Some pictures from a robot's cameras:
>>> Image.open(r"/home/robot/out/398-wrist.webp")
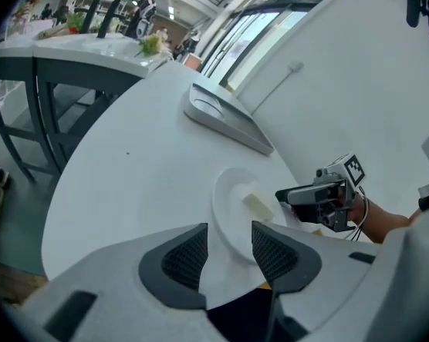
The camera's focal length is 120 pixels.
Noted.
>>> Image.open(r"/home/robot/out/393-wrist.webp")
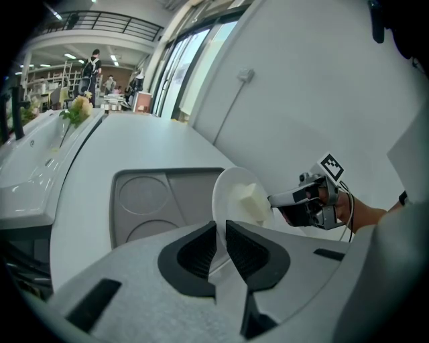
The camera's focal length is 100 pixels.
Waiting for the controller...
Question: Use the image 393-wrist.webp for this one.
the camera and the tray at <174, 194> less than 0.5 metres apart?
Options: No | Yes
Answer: Yes

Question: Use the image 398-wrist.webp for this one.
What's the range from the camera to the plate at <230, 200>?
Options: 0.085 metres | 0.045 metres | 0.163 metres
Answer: 0.163 metres

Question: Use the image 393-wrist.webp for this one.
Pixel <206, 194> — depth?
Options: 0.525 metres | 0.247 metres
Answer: 0.247 metres

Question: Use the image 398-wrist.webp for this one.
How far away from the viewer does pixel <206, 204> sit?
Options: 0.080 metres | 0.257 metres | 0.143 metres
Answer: 0.143 metres

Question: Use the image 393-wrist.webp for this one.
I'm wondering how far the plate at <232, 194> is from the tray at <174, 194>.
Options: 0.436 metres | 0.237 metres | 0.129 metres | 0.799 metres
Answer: 0.129 metres

